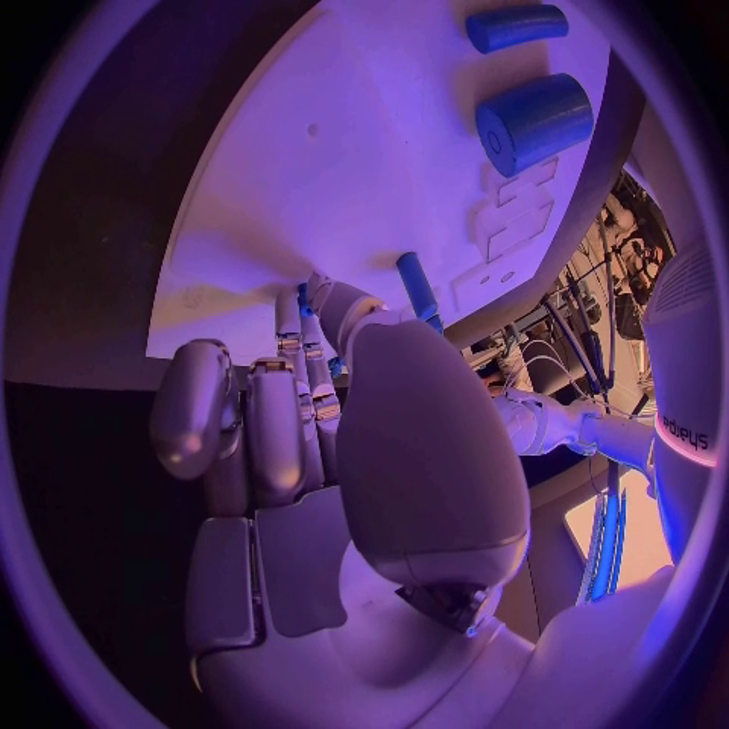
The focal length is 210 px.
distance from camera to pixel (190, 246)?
8.1 centimeters
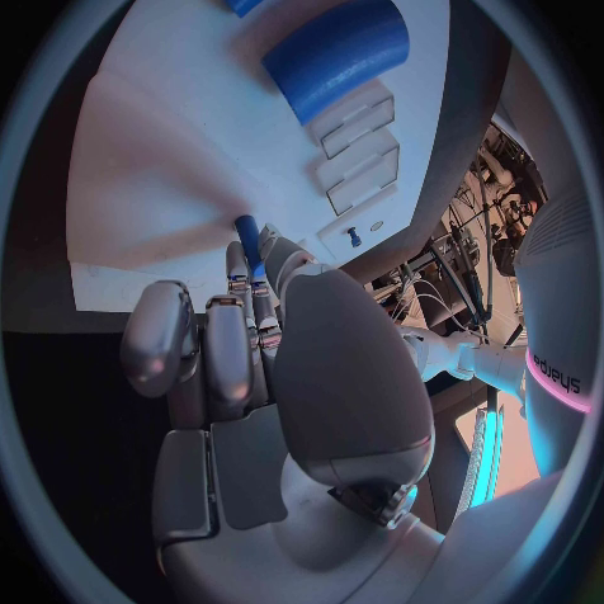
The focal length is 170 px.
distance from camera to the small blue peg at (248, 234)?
12.1 centimeters
